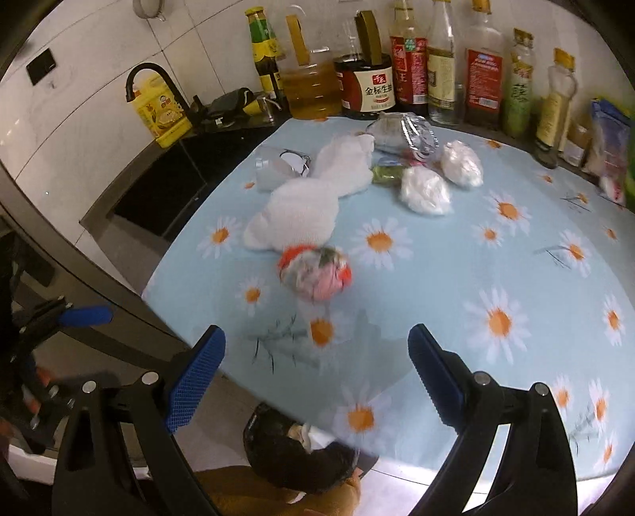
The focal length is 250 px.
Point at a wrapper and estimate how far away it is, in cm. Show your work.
Position in the image: (316, 273)
Edges: (315, 247), (315, 301)
Apparent size = 301 − 247 = 54 px
Actual size ≈ 4.1 cm
Depth = focal length × actual size ÷ apparent size = 250 × 4.1 ÷ 54 = 19.0 cm
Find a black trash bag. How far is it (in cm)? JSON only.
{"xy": [276, 457], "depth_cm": 42.0}
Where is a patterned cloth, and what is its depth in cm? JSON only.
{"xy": [521, 282], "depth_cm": 16.3}
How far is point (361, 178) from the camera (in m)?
0.24
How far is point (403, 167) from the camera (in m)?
0.24
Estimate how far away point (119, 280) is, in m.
0.62
